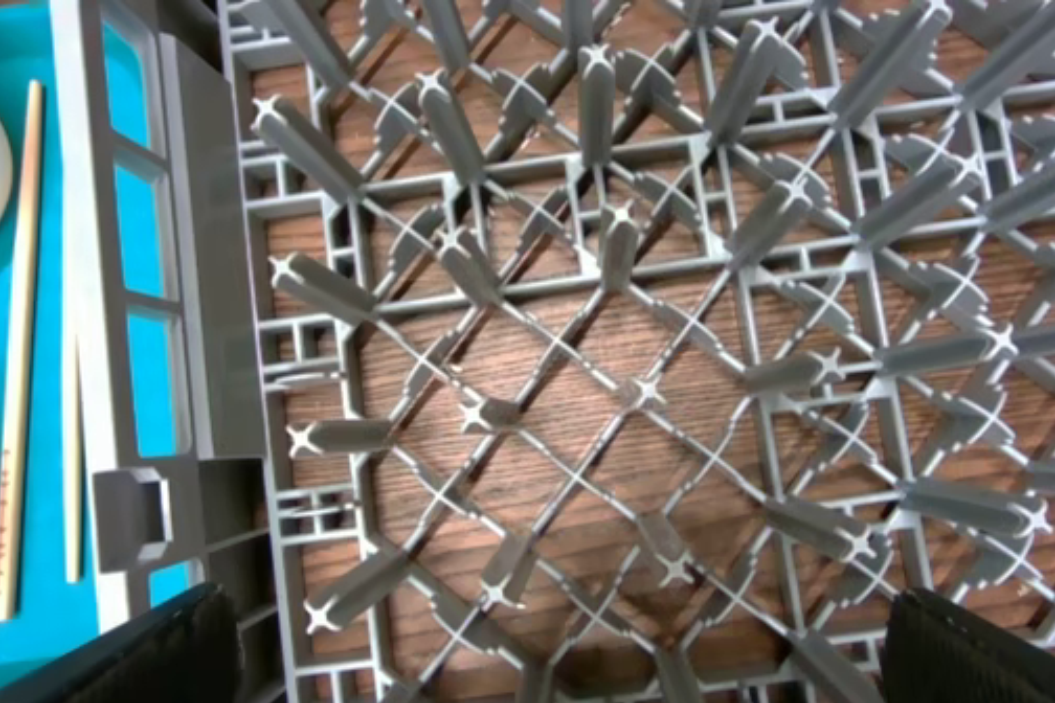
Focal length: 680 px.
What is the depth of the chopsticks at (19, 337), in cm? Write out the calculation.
True span ≈ 24.2 cm
Endpoints: (2, 622), (36, 80)
Span in pixels = √((36 - 2)² + (622 - 80)²) = 543 px
Distance = focal length · true span / span in pixels = 680 · 24.2 / 543 = 30.3 cm
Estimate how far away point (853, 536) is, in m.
0.197
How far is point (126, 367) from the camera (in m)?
0.204
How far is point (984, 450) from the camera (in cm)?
27.8
